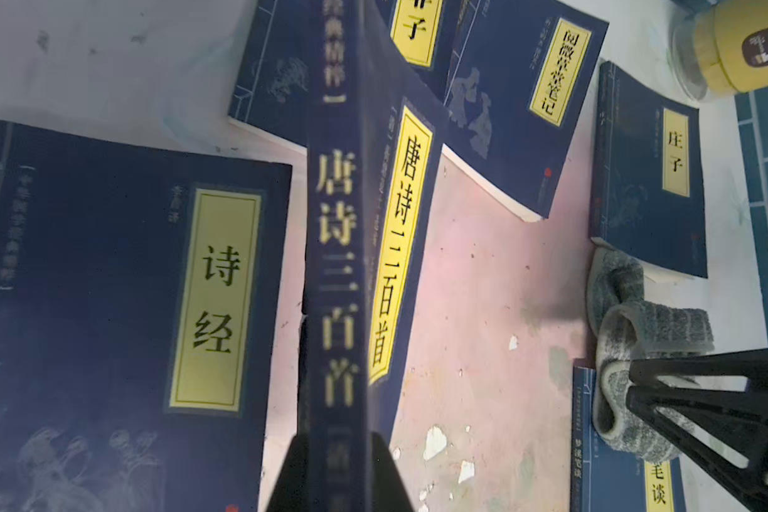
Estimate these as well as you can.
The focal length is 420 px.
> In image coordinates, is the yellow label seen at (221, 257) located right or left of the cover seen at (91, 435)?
Right
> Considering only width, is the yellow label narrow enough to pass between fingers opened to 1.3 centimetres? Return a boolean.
False
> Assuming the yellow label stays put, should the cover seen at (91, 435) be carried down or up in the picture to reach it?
Up
